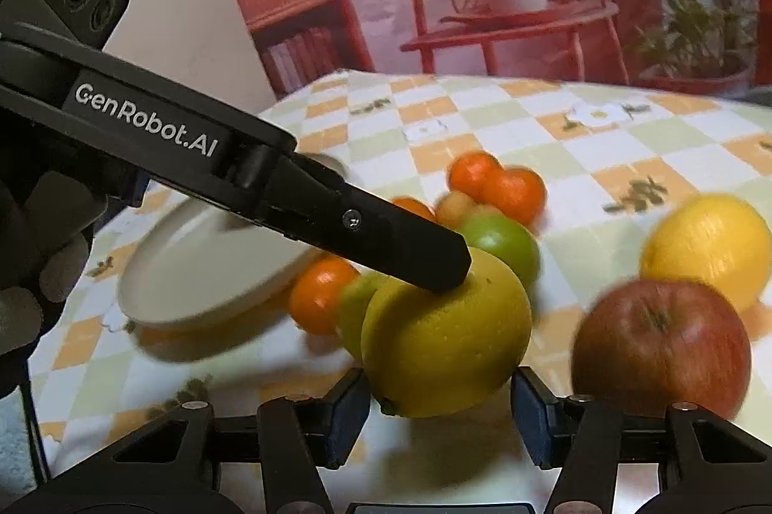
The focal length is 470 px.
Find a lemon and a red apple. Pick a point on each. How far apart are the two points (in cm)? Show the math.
Lemon: at (438, 355), depth ≈ 12.6 cm
Red apple: at (655, 344), depth ≈ 13.0 cm
Difference across the image ≈ 6.5 cm
Depth difference = 13.0 - 12.6 = 0.4 cm
Distance = sqrt(difference across the image^2 + depth difference^2) = sqrt(6.5^2 + 0.4^2) = 6.5 cm
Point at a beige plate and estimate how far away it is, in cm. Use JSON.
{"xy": [204, 264], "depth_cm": 32.5}
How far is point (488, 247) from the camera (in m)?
0.205
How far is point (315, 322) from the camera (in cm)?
23.0
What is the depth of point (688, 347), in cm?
12.4
